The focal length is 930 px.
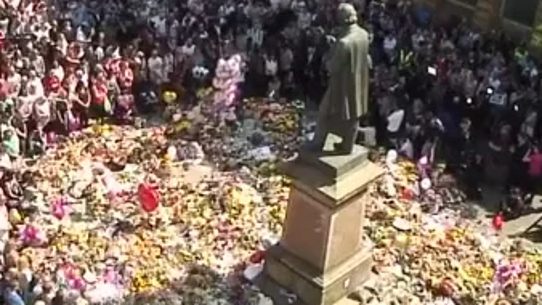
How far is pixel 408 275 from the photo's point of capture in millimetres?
16157

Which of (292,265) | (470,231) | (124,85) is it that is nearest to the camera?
(292,265)

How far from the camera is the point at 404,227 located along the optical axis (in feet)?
56.8

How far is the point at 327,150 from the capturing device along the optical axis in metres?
14.1

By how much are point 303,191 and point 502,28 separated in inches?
543

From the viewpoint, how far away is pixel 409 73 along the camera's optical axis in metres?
21.6

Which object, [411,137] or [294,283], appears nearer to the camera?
[294,283]

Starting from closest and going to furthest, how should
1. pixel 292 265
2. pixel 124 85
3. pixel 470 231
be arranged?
pixel 292 265 < pixel 470 231 < pixel 124 85

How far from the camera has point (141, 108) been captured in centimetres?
2142

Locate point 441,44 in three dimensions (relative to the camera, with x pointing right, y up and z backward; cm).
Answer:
(394, 251, -2254)

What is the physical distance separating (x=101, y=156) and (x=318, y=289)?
6.78 metres

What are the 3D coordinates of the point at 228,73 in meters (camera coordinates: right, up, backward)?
(-0.95, 1.76, -20.80)

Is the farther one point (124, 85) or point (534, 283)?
point (124, 85)

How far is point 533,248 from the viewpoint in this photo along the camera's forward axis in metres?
18.1

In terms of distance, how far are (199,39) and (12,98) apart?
513 cm

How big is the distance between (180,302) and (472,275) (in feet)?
16.5

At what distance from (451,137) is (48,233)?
8.66 metres

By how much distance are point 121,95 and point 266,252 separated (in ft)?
23.1

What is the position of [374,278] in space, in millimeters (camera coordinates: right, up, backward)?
(1713, -2108, -15840)

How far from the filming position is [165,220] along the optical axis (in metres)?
17.2

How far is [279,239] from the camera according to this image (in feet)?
50.9

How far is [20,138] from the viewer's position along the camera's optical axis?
19.2 meters
